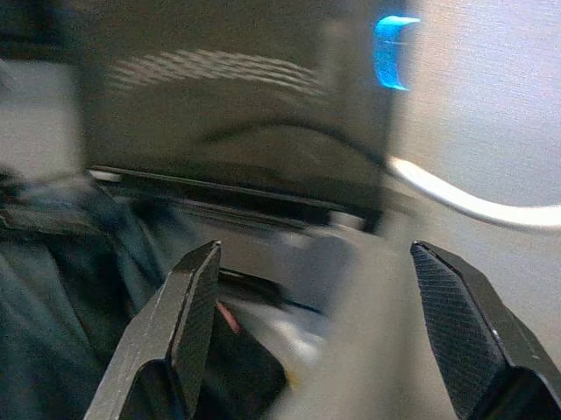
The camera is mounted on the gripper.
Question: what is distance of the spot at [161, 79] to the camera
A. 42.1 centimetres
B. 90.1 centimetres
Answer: A

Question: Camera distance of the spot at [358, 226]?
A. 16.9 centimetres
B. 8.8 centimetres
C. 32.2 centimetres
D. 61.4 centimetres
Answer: C

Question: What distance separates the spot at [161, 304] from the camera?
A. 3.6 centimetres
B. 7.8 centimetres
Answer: B

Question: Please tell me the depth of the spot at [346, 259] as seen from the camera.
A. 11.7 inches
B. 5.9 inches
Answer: A

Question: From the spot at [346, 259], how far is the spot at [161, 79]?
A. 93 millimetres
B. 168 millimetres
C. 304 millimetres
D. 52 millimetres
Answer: C

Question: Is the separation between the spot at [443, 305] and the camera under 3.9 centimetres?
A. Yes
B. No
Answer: B

